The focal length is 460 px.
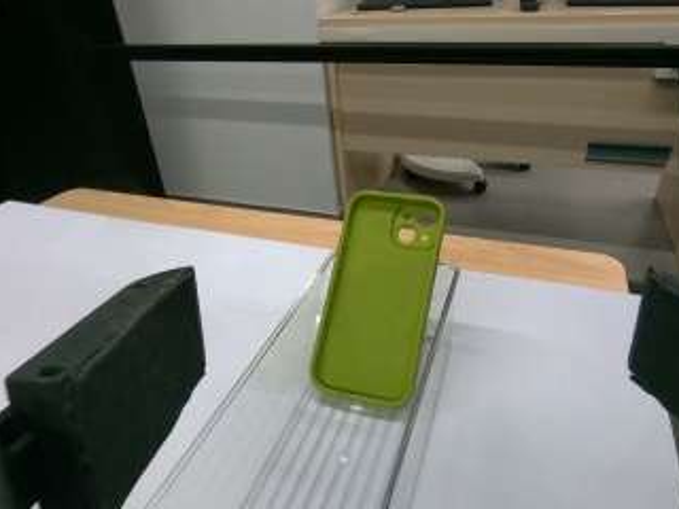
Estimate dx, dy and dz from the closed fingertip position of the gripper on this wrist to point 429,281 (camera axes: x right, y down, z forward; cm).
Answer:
(4.6, 1.0, 20.8)

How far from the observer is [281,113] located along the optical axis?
1.615m

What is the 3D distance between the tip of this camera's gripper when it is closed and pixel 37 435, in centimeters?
7.6

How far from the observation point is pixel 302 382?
344 mm

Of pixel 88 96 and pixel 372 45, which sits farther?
pixel 88 96

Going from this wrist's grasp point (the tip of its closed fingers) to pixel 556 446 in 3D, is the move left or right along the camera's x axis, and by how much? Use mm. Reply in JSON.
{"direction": "right", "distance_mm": 120}

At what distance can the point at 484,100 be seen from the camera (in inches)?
52.78

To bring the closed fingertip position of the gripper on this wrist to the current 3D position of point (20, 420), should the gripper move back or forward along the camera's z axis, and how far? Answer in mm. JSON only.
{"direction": "back", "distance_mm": 50}

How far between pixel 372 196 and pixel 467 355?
0.144 metres

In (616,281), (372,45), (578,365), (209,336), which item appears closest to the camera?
(578,365)

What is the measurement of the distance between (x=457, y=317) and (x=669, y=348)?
0.317 m

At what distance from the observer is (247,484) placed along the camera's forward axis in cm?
28.1

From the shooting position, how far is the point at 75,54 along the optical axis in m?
1.427

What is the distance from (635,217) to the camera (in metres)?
1.704

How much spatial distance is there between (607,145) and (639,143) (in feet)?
0.262

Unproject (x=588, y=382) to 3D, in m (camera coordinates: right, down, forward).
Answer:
(0.179, 0.092, 0.316)

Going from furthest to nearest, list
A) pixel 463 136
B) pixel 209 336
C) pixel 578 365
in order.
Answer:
1. pixel 463 136
2. pixel 209 336
3. pixel 578 365

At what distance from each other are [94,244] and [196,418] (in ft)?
1.058

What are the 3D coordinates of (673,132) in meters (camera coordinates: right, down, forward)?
(0.899, -0.329, 1.166)

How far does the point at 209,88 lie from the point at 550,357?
160.8 centimetres

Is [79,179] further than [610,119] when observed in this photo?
Yes

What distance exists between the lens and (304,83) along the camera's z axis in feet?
5.002

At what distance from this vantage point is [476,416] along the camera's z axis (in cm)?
30.4

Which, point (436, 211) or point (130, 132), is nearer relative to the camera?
point (436, 211)

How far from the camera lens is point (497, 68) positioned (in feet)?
4.189

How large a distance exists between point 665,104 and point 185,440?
1.371m

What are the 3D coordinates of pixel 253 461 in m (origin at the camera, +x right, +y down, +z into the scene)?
(-0.053, 0.130, 0.293)
